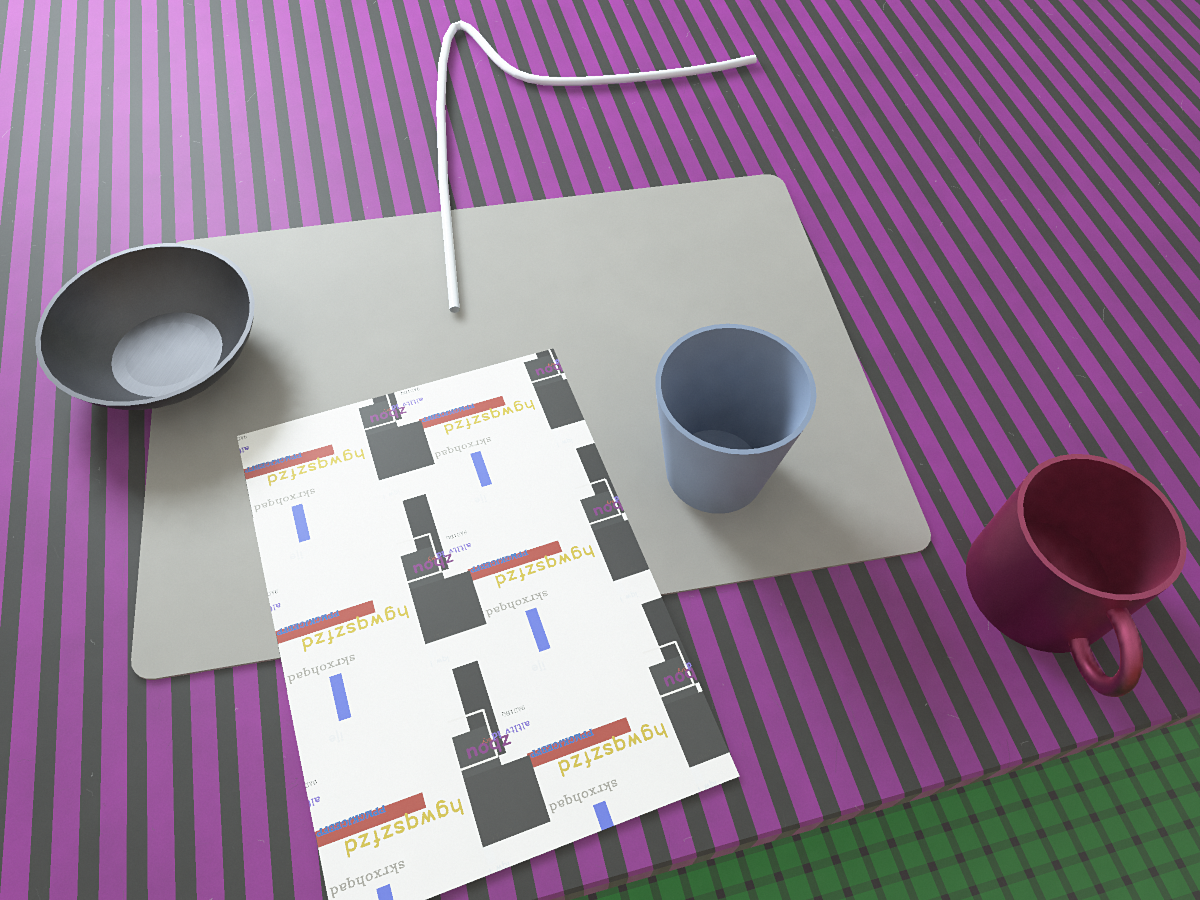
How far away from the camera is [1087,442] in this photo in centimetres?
59.5

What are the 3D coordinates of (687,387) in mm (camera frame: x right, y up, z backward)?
(52, 37, -547)

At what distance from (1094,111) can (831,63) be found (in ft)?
0.724

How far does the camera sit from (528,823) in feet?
1.518

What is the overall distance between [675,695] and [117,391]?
15.63 inches

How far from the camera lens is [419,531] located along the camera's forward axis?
21.57 inches

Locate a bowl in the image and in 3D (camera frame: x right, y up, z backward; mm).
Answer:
(146, 326), at (-305, 83, -621)

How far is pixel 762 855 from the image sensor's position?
1288 millimetres

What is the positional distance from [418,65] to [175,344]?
1.095ft

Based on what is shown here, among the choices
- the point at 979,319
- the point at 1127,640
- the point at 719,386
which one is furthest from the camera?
the point at 979,319

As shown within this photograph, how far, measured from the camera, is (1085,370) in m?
0.626

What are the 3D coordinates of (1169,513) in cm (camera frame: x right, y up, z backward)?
(29.8, -3.3, -48.3)

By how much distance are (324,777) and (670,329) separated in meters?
0.353

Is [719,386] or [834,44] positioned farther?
[834,44]

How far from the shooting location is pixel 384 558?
53.8cm

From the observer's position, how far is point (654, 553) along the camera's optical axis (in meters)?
0.544

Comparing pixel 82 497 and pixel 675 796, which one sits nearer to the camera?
pixel 675 796

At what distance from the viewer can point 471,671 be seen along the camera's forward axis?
1.652 ft
